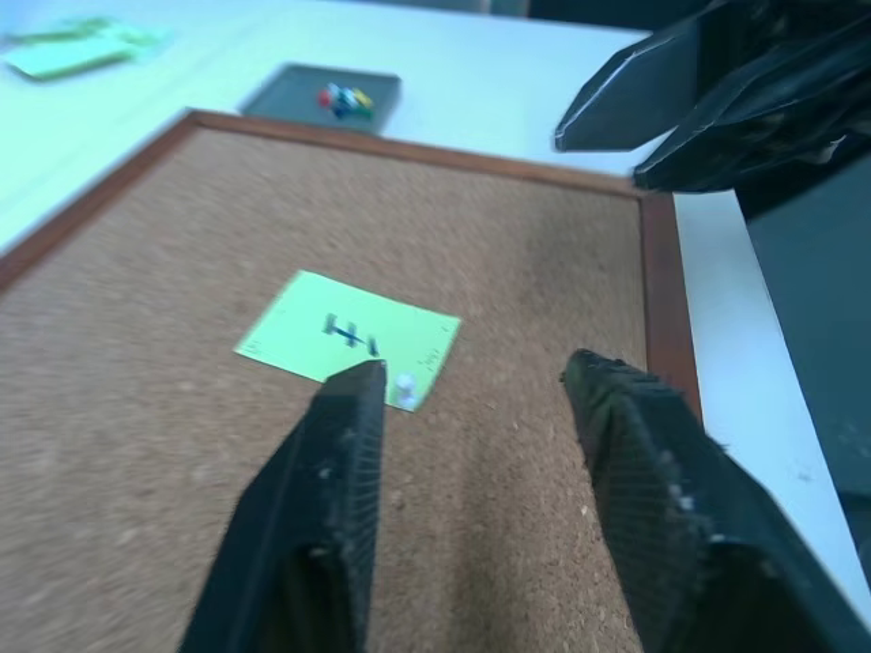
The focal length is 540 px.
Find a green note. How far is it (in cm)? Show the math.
Pixel: (321, 327)
Endpoints: (267, 310), (441, 367)
Size in the image = sqrt((441 - 267)**2 + (367 - 310)**2) = 183 px
True size ~ 7.4 cm
Distance from the camera = focal length * true size / size in the image = 540 * 7.4 / 183 = 21.8 cm
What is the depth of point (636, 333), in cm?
21.5
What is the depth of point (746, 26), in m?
0.16
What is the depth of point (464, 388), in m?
0.19
